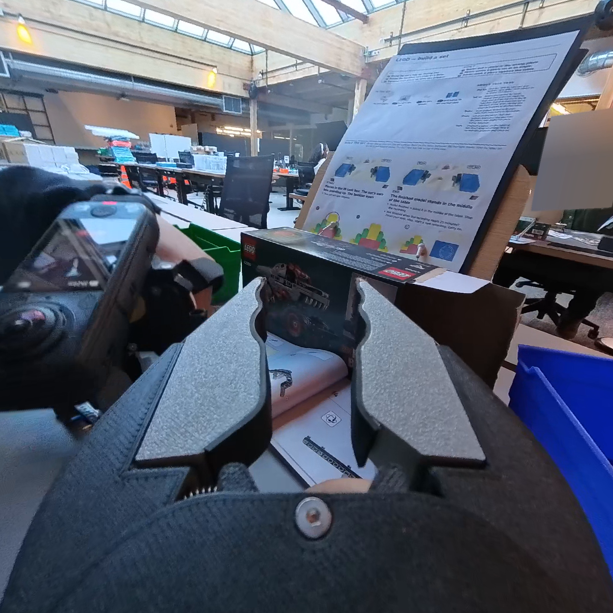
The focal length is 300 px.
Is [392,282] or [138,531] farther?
[392,282]

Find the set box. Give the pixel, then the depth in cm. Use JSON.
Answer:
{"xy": [302, 292], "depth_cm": 38.4}

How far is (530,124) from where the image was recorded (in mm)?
381

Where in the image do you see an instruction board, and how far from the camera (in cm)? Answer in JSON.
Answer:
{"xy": [439, 152], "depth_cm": 43.8}

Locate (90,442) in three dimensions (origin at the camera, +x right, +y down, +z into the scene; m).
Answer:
(-0.046, 0.029, 0.066)

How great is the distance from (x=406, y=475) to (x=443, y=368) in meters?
0.033

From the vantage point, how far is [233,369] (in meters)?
0.084

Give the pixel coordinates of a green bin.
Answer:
[220, 253]

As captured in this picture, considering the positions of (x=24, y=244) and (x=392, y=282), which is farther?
(x=392, y=282)

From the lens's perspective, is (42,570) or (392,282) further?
(392,282)

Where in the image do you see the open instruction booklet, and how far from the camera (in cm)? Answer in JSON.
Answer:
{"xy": [302, 375], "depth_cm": 32.6}

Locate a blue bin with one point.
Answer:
[595, 437]

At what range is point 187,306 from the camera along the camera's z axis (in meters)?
0.189

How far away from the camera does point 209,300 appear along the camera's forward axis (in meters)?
0.234

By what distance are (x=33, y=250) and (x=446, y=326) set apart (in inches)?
12.30

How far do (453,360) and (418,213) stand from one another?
39.7 cm

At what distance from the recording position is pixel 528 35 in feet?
1.465

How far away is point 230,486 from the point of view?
5.7cm

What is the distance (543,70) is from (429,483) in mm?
577

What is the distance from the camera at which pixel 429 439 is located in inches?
2.58

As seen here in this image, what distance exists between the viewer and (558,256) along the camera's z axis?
51.18 inches

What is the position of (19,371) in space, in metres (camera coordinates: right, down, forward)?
(-0.095, 0.022, 0.102)
